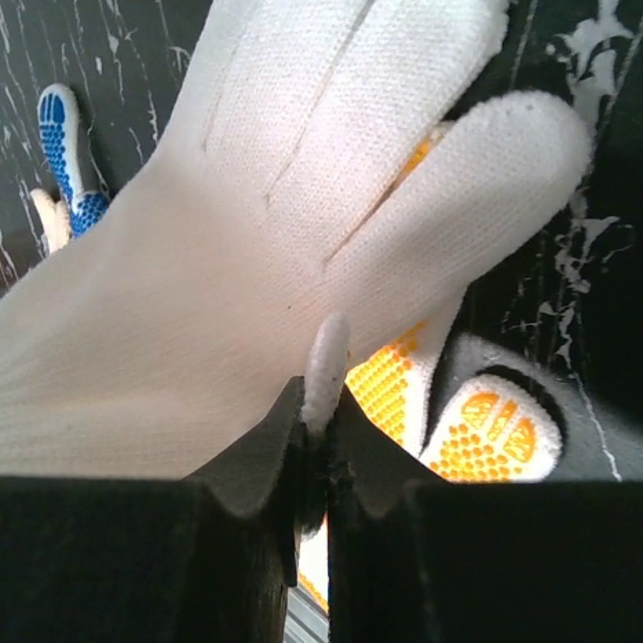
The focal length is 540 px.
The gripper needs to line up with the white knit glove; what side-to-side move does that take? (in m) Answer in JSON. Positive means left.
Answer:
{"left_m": 0.054}
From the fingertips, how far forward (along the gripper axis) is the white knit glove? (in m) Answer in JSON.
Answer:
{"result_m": 0.024}
